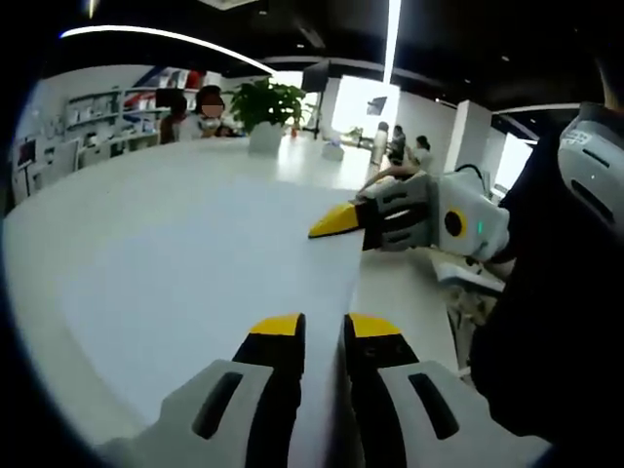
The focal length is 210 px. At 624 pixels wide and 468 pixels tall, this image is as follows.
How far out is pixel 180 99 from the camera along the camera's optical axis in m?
1.45

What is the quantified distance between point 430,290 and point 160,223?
0.33 m

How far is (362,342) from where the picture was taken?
0.328ft

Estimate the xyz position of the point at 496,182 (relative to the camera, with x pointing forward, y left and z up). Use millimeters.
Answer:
(3702, -4387, 1132)

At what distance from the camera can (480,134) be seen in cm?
350.7

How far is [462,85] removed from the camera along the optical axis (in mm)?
2980

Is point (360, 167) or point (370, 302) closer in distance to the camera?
point (370, 302)

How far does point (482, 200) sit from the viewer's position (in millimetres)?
130

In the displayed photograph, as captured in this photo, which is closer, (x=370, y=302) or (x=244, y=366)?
(x=244, y=366)

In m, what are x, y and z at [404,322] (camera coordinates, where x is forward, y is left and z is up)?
(0.155, -0.071, -0.082)

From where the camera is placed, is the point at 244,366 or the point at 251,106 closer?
the point at 244,366

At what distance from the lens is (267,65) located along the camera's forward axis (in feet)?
14.49

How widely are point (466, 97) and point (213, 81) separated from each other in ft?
21.86

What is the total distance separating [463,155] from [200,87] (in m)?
6.94

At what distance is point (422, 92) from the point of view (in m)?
4.27

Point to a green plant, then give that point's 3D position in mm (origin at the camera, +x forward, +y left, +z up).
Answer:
(266, 98), at (652, 209, 488)

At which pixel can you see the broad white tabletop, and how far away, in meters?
(145, 224), 0.192 meters

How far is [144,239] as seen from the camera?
20.9cm

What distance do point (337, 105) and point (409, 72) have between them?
2.25 meters
